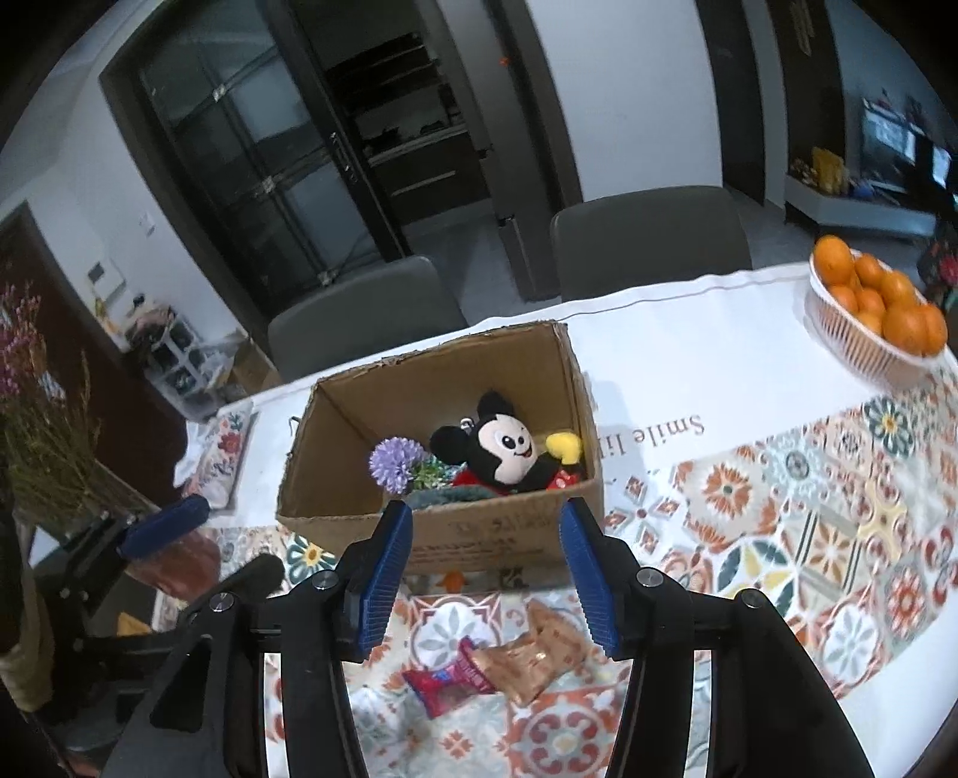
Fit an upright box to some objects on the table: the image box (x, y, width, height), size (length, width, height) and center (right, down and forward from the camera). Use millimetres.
1. brown snack package: [471, 600, 118, 107]; [82, 62, 38]; [42, 210, 235] mm
2. red snack package: [402, 637, 94, 82]; [72, 50, 34]; [-26, 243, 237] mm

